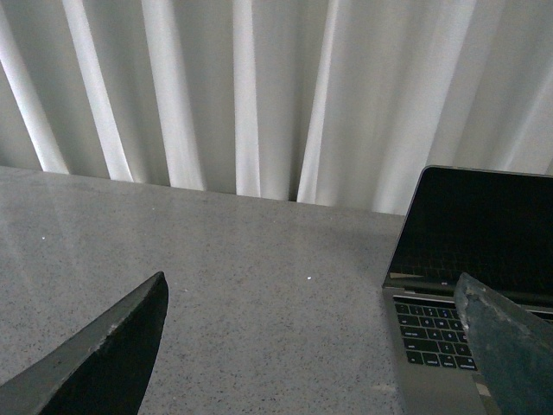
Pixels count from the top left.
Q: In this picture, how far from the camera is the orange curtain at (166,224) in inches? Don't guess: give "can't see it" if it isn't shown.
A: can't see it
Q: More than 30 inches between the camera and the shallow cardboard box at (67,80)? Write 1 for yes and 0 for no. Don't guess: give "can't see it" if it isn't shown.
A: can't see it
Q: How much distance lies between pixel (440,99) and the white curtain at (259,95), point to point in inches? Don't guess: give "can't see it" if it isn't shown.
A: Close to 11.5 inches.
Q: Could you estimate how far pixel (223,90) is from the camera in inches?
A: Close to 24.5 inches.
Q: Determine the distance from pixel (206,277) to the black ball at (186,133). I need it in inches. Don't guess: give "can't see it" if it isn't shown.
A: can't see it
